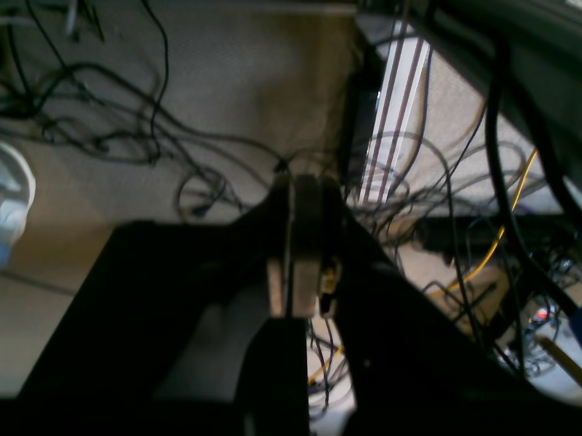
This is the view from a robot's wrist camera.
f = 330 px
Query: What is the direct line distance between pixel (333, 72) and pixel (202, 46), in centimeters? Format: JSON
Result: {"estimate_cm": 22.1}
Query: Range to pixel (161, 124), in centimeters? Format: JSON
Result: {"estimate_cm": 63.7}
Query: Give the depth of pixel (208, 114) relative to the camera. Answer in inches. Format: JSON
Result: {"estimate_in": 24.4}
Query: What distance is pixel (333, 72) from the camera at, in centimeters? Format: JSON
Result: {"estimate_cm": 55.8}
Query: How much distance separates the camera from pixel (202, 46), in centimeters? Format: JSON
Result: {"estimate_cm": 54.7}
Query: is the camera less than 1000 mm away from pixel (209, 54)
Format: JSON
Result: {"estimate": true}
